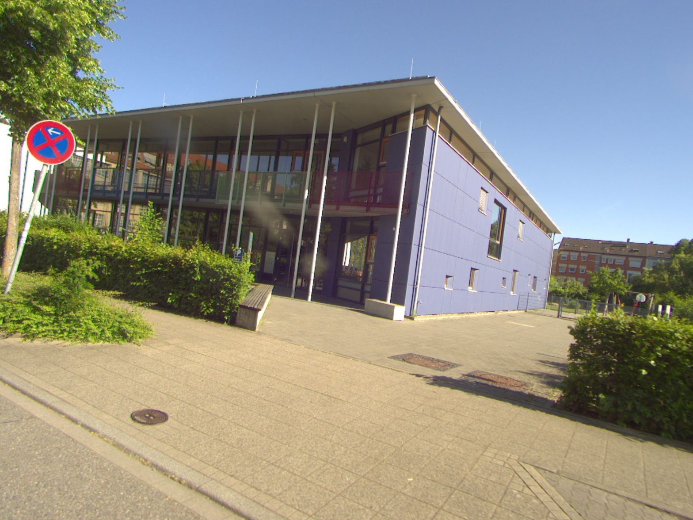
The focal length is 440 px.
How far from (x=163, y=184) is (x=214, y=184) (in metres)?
3.62

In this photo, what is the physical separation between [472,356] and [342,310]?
587 cm

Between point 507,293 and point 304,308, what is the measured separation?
1660 centimetres

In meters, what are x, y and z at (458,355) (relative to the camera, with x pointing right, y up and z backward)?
(2.23, -1.82, -8.52)

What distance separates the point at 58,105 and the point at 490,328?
12.9 meters

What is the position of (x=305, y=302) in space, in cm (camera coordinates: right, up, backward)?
(-138, -140, -1502)

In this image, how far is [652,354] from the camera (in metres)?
4.68

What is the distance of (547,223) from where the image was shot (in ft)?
111

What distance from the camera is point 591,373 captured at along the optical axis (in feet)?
17.0

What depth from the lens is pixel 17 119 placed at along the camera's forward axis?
6770 millimetres

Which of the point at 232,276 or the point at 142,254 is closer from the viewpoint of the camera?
the point at 232,276

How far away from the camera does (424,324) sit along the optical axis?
12977 millimetres

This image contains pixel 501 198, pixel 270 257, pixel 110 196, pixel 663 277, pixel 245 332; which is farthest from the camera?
pixel 663 277

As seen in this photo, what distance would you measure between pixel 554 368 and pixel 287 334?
5250 mm

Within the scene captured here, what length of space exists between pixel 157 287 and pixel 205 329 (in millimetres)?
2535

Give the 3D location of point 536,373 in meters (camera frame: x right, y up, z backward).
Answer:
(3.43, -1.97, -7.67)

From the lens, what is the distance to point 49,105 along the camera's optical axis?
680 cm

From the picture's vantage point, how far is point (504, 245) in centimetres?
2391

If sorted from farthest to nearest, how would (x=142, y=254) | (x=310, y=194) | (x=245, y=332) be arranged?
(x=310, y=194) → (x=142, y=254) → (x=245, y=332)

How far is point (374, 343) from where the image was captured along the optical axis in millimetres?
8473

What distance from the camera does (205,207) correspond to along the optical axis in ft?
70.0

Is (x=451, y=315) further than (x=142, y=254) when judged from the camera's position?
Yes

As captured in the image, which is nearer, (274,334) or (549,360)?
(274,334)
